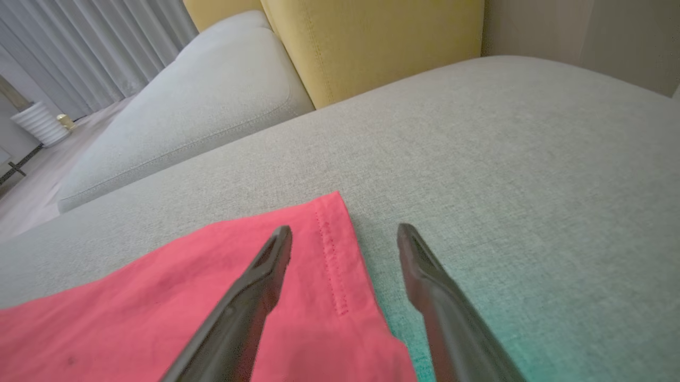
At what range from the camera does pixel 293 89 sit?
542 millimetres

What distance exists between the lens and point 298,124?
0.310 meters

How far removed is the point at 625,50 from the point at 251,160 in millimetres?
499

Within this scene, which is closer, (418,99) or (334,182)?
(334,182)

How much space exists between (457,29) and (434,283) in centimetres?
47.9

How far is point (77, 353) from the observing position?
0.433 feet

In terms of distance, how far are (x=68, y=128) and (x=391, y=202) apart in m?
3.980

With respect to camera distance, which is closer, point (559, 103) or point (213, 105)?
point (559, 103)

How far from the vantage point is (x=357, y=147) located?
22.9cm

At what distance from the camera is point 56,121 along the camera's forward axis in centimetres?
248.3

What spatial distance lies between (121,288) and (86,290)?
3.4 cm

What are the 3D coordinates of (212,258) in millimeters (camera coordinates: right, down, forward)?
(-73, 26, 149)

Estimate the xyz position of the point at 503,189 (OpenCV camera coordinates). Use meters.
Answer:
(0.099, -0.014, 0.158)

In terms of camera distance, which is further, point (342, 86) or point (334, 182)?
point (342, 86)

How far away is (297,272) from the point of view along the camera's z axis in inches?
5.46

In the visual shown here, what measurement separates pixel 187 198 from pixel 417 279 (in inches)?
9.13

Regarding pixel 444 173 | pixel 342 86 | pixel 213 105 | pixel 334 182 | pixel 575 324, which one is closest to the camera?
pixel 575 324

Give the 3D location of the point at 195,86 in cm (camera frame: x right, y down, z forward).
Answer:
(-34.6, -30.0, 61.6)

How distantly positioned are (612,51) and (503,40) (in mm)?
149

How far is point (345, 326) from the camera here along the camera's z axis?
4.54 inches

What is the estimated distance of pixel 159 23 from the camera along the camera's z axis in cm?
272.3

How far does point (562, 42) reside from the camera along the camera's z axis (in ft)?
1.098

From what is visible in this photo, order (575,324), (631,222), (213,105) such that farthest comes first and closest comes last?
(213,105) > (631,222) > (575,324)
